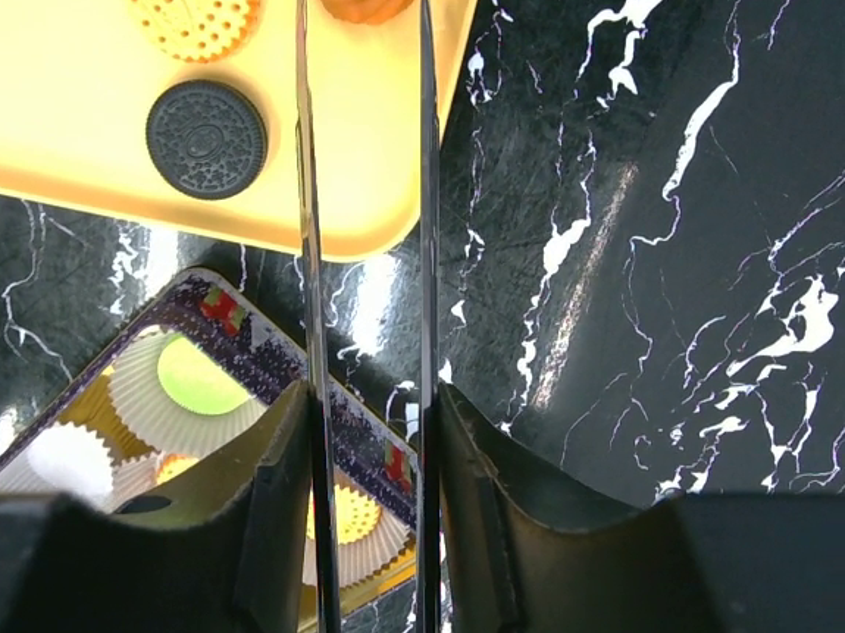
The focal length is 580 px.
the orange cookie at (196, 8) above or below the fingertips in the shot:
above
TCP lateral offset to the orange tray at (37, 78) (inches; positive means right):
-5
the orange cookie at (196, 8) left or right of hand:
left
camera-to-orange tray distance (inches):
9
